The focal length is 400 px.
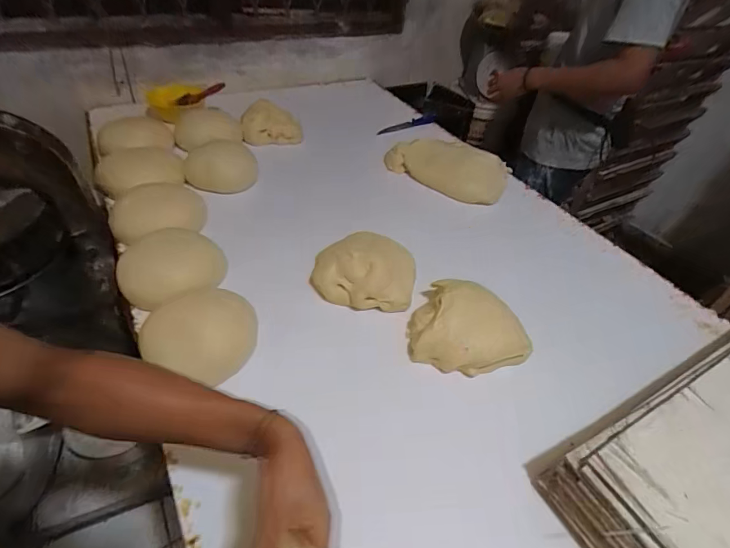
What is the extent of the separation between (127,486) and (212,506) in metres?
0.92

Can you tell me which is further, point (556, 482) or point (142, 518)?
point (142, 518)

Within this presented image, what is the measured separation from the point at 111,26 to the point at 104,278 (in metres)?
0.67

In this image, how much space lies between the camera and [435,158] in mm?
1071

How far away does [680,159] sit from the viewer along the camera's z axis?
197.1cm

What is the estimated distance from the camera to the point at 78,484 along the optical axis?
114.5cm

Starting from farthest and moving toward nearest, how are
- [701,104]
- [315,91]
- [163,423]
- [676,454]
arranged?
[701,104] > [315,91] > [676,454] > [163,423]

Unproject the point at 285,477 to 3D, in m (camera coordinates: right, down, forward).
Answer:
(-0.067, 0.171, 0.334)

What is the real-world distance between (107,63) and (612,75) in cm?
140.9

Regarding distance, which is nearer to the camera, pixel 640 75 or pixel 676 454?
pixel 676 454

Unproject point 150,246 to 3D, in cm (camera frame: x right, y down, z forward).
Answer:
(-37.3, -4.7, 69.1)

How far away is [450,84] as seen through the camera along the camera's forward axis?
213.6 centimetres

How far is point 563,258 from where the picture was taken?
3.524 feet

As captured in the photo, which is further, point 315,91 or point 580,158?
point 315,91

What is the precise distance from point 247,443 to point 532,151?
1.23 m

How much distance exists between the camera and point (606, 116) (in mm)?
1155

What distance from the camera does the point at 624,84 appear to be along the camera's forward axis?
1.08 metres

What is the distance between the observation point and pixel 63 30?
3.335 ft

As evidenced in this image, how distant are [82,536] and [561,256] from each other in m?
1.50

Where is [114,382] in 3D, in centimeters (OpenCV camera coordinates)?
(-22.3, 9.7, 35.4)

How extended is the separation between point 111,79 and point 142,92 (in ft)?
0.56

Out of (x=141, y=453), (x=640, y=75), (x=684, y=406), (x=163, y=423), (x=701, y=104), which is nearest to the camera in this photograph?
(x=163, y=423)

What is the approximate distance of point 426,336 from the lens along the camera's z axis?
656mm
